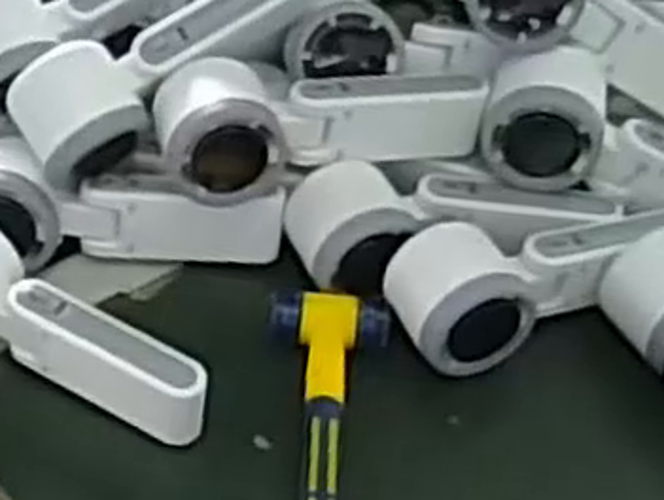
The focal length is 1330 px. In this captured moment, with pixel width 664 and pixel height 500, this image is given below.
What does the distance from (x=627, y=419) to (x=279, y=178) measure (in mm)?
203

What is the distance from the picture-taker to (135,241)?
2.222ft

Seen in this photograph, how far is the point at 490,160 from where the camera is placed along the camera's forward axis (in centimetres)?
69.1

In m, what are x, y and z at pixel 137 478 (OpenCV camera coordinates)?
(-0.089, 0.104, 0.600)

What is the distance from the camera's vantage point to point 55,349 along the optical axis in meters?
0.61

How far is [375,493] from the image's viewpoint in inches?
23.39

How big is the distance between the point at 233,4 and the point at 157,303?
0.15m

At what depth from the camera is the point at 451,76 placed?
0.69 metres

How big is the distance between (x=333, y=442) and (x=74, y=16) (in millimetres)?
273

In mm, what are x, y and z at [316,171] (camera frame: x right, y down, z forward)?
(-8, -39, 680)

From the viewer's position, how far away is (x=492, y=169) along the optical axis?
27.24 inches

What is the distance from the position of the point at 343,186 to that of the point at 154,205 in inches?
3.78

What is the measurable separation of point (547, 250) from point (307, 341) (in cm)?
12.5

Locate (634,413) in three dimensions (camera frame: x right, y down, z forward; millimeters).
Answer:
(142, 78, 650)

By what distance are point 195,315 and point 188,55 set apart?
12.8 centimetres

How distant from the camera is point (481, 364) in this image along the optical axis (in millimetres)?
651

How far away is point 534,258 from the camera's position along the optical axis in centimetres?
66.1

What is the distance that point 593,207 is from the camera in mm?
692
